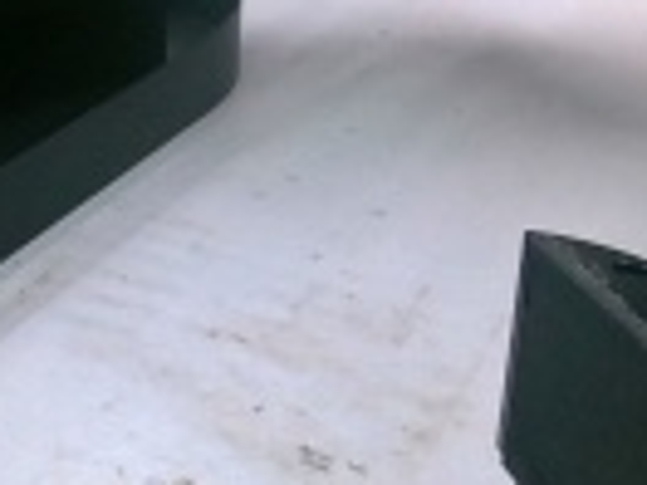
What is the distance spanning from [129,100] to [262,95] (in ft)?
0.251

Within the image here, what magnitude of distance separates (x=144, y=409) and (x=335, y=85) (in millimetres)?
195

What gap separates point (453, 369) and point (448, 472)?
38 millimetres

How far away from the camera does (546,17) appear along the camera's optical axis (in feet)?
1.591

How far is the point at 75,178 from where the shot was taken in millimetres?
324

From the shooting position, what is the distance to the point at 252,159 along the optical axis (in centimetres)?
36.4

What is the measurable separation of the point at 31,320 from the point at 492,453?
12.4 cm

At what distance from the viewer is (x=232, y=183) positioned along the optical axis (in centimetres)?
35.1

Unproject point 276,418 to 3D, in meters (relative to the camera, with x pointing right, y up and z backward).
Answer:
(-0.012, -0.043, -0.259)

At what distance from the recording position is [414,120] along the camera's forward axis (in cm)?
39.7

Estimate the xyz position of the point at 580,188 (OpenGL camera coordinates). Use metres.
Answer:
(0.081, 0.017, -0.363)

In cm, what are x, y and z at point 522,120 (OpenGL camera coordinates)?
(6.9, 4.3, -40.1)

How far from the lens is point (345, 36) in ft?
1.497

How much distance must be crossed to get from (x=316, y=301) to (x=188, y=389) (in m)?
0.051

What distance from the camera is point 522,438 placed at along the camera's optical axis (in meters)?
0.111

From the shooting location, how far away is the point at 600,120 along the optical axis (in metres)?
0.404

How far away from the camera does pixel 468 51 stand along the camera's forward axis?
0.449m
